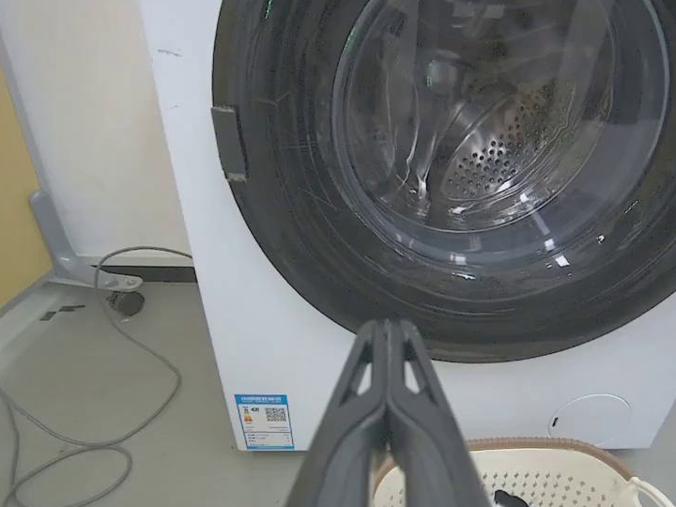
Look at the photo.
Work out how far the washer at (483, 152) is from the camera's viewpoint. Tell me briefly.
That's 48.9 centimetres.

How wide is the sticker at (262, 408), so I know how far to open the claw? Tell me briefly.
6.9 centimetres, roughly.

